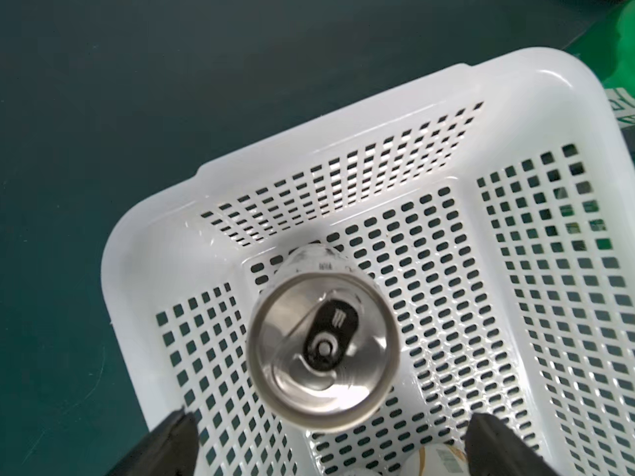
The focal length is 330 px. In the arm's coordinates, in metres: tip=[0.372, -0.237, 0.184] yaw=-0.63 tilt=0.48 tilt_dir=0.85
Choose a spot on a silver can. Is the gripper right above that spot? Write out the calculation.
Silver can: pixel (322, 347)
Going straight down, the gripper lands at: (330, 398)
Error right in the picture ≈ -0.002 m
Error up in the picture ≈ 0.017 m
Picture right, in the arm's axes = (cos(yaw), sin(yaw)) = (cos(-0.63), sin(-0.63)) = (0.808, -0.589)
Picture up, in the arm's axes = (-sin(yaw), cos(yaw)) = (0.589, 0.808)
Move = error right × picture right + error up × picture up = -0.002 × (0.808, -0.589) + 0.017 × (0.589, 0.808) = (0.008, 0.015) m
New position = tip + move = (0.372, -0.237) + (0.008, 0.015) = (0.380, -0.222) m
Length of the move = √(0.008² + 0.015²) = 0.017 m
Lined up (within 0.02 m)? 0.017 < 0.02, so yes
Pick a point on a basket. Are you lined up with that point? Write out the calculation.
Basket: pixel (467, 183)
Going straight down, the gripper lands at: (330, 398)
Error right in the picture ≈ 0.110 m
Error up in the picture ≈ 0.096 m
Picture right, in the arm's axes = (cos(yaw), sin(yaw)) = (cos(-0.63), sin(-0.63)) = (0.808, -0.589)
Picture up, in the arm's axes = (-sin(yaw), cos(yaw)) = (0.589, 0.808)
Move = error right × picture right + error up × picture up = 0.110 × (0.808, -0.589) + 0.096 × (0.589, 0.808) = (0.145, 0.013) m
New position = tip + move = (0.372, -0.237) + (0.145, 0.013) = (0.517, -0.224) m
Length of the move = √(0.145² + 0.013²) = 0.146 m
Lined up (within 0.02 m)? 0.146 ≥ 0.02, so no
